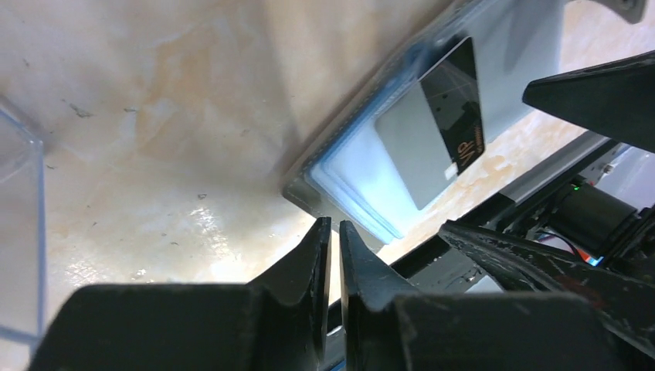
Tell me the distance from the camera to pixel 36,167. Use a full sentence.
The camera sees pixel 36,167 at a depth of 8.9 centimetres.

How far from pixel 368,224 is pixel 626,136? Use a full sentence.
The segment joining pixel 626,136 and pixel 368,224 has a length of 12.0 centimetres.

From the camera's point of view, is pixel 531,303 or pixel 483,137 farther away? Use a full sentence.
Ranking pixel 483,137 and pixel 531,303 by depth, the farther comes out as pixel 483,137.

Which of these is closer to the viewer: pixel 626,136 or pixel 97,134? Use a full sentence.
Between pixel 626,136 and pixel 97,134, the one that comes first in depth is pixel 97,134.

So how far away from us is pixel 475,43 in this picture? Use a full sentence.
From where the picture was taken, pixel 475,43 is about 13.9 centimetres away.

How far does pixel 368,224 lie from the point of view of this shot? Use a full sentence.
From the lens, pixel 368,224 is about 17.2 centimetres away.

